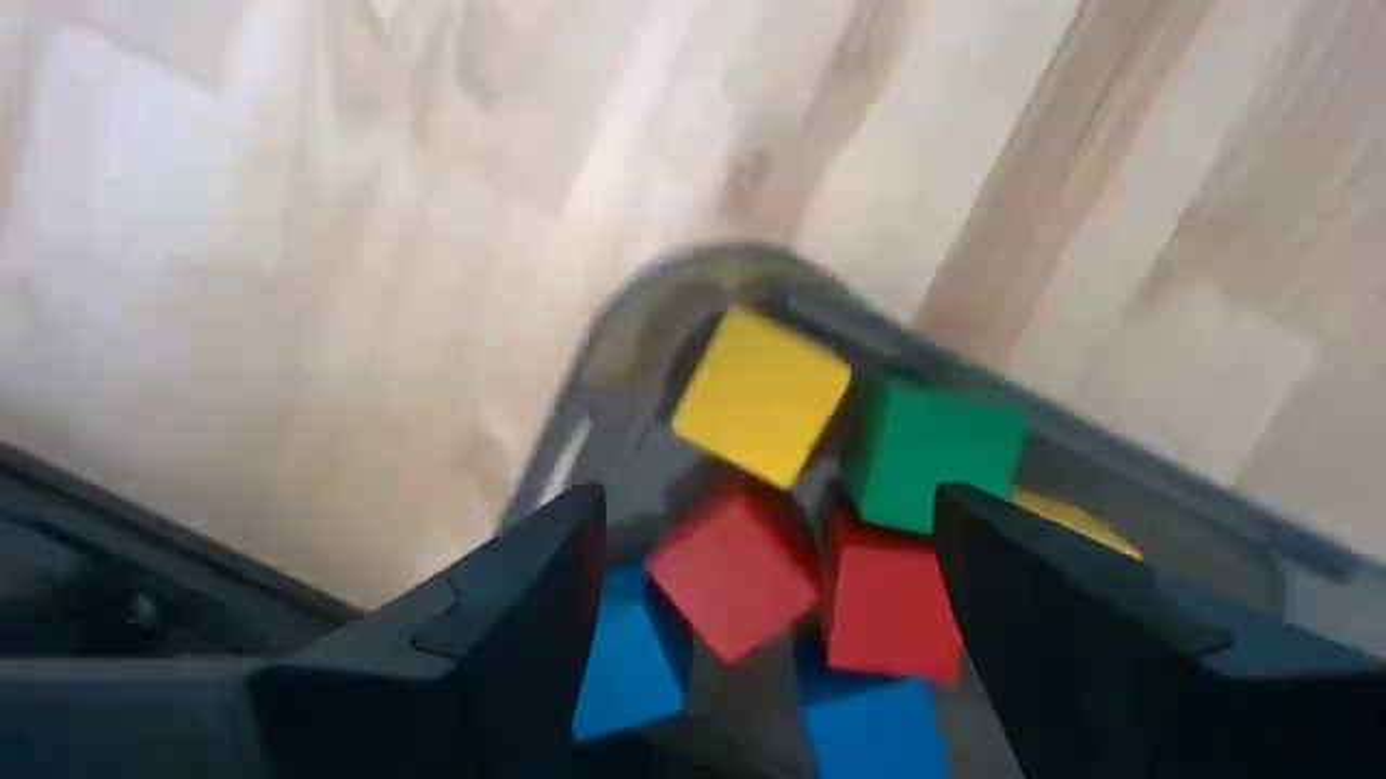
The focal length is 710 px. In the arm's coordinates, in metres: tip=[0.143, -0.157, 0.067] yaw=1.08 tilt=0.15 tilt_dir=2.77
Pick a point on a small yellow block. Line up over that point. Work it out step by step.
Small yellow block: at (767, 388)
Spot straight below the gripper: (749, 443)
Error right in the image ≈ 0.004 m
Error up in the image ≈ 0.012 m
Image right, in the arm's axes = (cos(yaw), sin(yaw)) = (cos(1.08), sin(1.08)) = (0.471, 0.882)
Image up, in the arm's axes = (-sin(yaw), cos(yaw)) = (-0.882, 0.471)
Move = error right × image right + error up × image up = 0.004 × (0.471, 0.882) + 0.012 × (-0.882, 0.471) = (-0.009, 0.009) m
Goal = tip + move = (0.143, -0.157) + (-0.009, 0.009) = (0.134, -0.148) m
Length of the move = √((-0.009)² + 0.009²) = 0.013 m
Lined up to begin with (within 0.02 m)? 0.013 < 0.02, so yes
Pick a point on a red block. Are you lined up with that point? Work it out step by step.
Red block: at (733, 570)
Spot straight below the gripper: (749, 443)
Error right in the image ≈ -0.004 m
Error up in the image ≈ -0.031 m
Image right, in the arm's axes = (cos(yaw), sin(yaw)) = (cos(1.08), sin(1.08)) = (0.471, 0.882)
Image up, in the arm's axes = (-sin(yaw), cos(yaw)) = (-0.882, 0.471)
Move = error right × image right + error up × image up = -0.004 × (0.471, 0.882) + (-0.031) × (-0.882, 0.471) = (0.025, -0.018) m
Goal = tip + move = (0.143, -0.157) + (0.025, -0.018) = (0.168, -0.175) m
Length of the move = √(0.025² + (-0.018)²) = 0.031 m
Lined up (within 0.02 m)? 0.031 ≥ 0.02, so no
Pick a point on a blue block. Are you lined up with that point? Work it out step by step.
Blue block: at (873, 732)
Spot straight below the gripper: (749, 443)
Error right in the image ≈ 0.029 m
Error up in the image ≈ -0.069 m
Image right, in the arm's axes = (cos(yaw), sin(yaw)) = (cos(1.08), sin(1.08)) = (0.471, 0.882)
Image up, in the arm's axes = (-sin(yaw), cos(yaw)) = (-0.882, 0.471)
Move = error right × image right + error up × image up = 0.029 × (0.471, 0.882) + (-0.069) × (-0.882, 0.471) = (0.075, -0.007) m
Goal = tip + move = (0.143, -0.157) + (0.075, -0.007) = (0.218, -0.164) m
Length of the move = √(0.075² + (-0.007)²) = 0.075 m
Lined up (within 0.02 m)? 0.075 ≥ 0.02, so no
